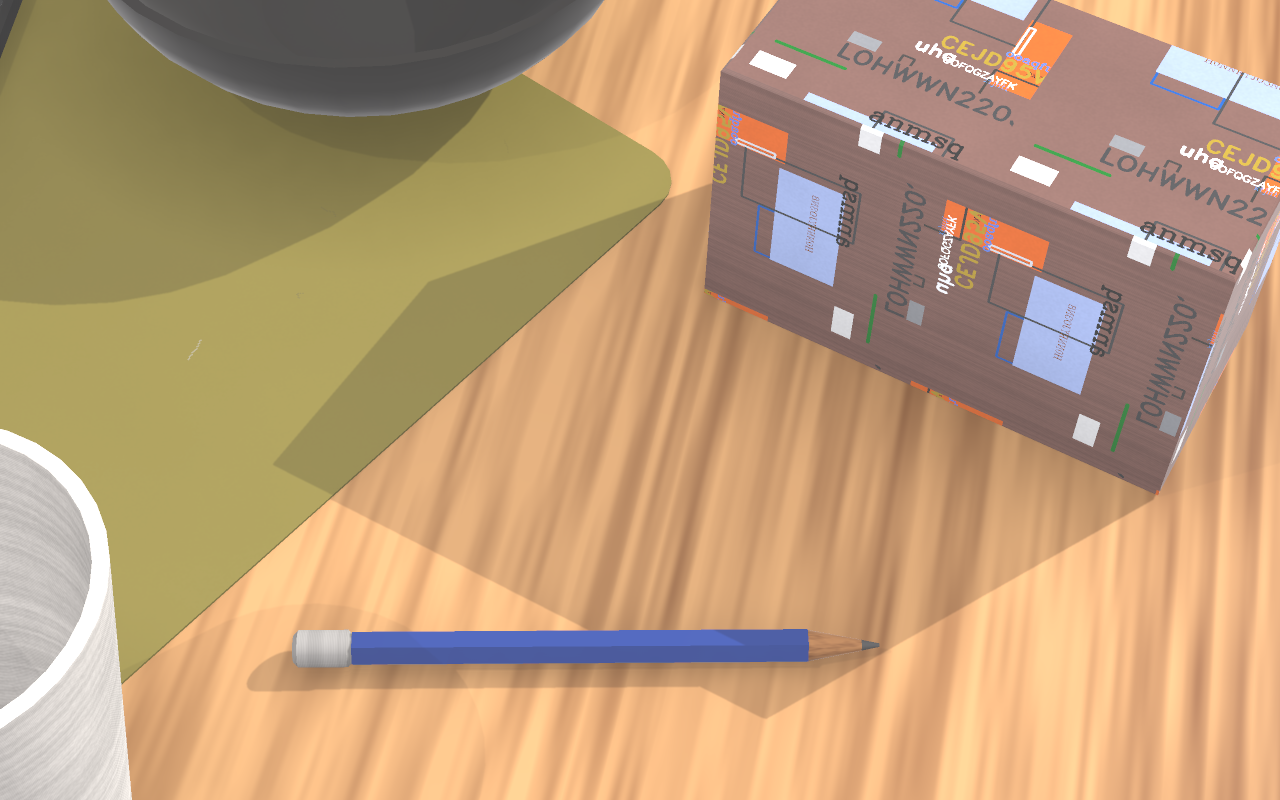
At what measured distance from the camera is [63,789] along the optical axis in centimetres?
38.1

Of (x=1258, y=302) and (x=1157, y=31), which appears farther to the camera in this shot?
(x=1157, y=31)

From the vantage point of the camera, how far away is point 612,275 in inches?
21.09

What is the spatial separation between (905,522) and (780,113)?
0.097 metres

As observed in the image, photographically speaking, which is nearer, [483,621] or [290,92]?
[483,621]

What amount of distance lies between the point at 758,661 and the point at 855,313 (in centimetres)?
9.2

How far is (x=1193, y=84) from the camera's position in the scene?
0.474 metres

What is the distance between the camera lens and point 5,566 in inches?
16.08

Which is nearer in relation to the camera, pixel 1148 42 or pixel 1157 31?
pixel 1148 42

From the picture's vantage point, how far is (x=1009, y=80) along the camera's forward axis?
0.473 meters

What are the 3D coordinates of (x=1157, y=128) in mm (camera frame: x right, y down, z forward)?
(111, -58, 465)

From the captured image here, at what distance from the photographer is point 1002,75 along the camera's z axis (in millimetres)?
474

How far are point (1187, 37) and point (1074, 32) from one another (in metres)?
0.125

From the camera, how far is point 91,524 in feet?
1.222

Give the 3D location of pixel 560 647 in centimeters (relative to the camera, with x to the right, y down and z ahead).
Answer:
(-1.7, 5.3, 46.1)

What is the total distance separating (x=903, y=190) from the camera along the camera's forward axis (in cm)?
47.0

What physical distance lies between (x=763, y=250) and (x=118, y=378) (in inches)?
6.10

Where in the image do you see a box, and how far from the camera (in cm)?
(1001, 211), 45.9 cm
